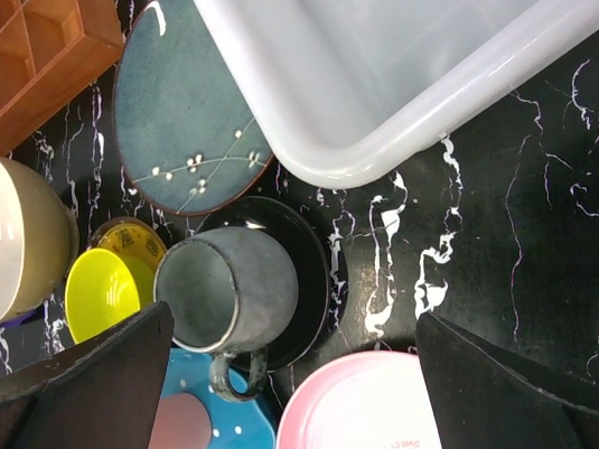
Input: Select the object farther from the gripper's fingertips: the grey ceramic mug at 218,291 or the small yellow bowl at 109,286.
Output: the small yellow bowl
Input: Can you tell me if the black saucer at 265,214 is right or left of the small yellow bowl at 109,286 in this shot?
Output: right
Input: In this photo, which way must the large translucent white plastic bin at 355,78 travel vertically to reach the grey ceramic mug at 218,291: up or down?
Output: down
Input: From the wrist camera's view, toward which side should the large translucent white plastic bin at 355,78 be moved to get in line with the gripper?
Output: left
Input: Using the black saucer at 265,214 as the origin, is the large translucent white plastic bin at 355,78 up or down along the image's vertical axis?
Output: up
